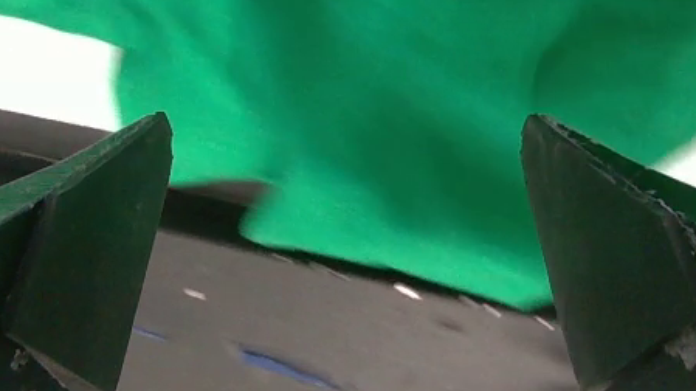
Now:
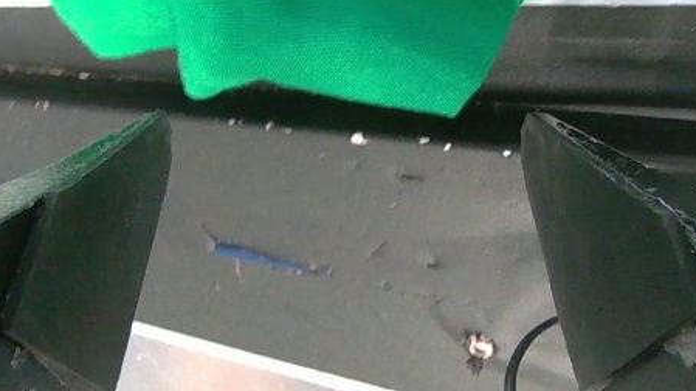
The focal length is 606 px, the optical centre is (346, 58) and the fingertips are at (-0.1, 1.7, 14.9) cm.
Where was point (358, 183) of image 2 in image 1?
[396, 323]
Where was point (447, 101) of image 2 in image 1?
[511, 293]
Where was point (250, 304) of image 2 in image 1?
out of view
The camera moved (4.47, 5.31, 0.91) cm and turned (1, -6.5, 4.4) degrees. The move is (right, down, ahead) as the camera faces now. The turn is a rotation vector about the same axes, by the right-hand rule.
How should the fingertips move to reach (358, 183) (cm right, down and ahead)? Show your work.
Same point in image 1: (396, 323)
Lens distortion: small
Without the rotation = (396, 323) rotated by (-1, 6.5, -4.4) degrees = (488, 333)
Parallax in y = 333 - 183 = 150 px
Pixels from centre = 333 - 58 = 275 px
Depth = (focal length * move down - pixels from centre * move ahead) / parallax = (606 * 5.31 - 275 * 0.91) / 150 = (3217.86 - 250.25) / 150 = 2967.61 / 150 = 19.8 cm
Right of the camera = (x - centre x) * depth / focal length = (358 - 346) * 19.8 / 606 = 0.4 cm
Down from the camera = (y - centre y) * depth / focal length = (183 - 58) * 19.8 / 606 = 4.1 cm
Offset = (right, down, depth) - fingertips = (0.4, 4.1, 19.8) - (-0.1, 1.7, 14.9) = (0.5, 2.4, 4.9) cm
Would the fingertips close on that exact spot? no
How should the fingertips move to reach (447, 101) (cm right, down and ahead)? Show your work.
Same point in image 1: (511, 293)
Lens distortion: small
Without the rotation = (511, 293) rotated by (-1, 6.5, -4.4) degrees = (608, 298)
Parallax in y = 298 - 101 = 197 px
Pixels from centre = 298 - 58 = 240 px
Depth = (focal length * move down - pixels from centre * move ahead) / parallax = (606 * 5.31 - 240 * 0.91) / 197 = (3217.86 - 218.4) / 197 = 2999.46 / 197 = 15.2 cm
Right of the camera = (x - centre x) * depth / focal length = (447 - 346) * 15.2 / 606 = 2.5 cm
Down from the camera = (y - centre y) * depth / focal length = (101 - 58) * 15.2 / 606 = 1.1 cm
Offset = (right, down, depth) - fingertips = (2.5, 1.1, 15.2) - (-0.1, 1.7, 14.9) = (2.6, -0.6, 0.3) cm
Would the fingertips close on that exact spot? maybe
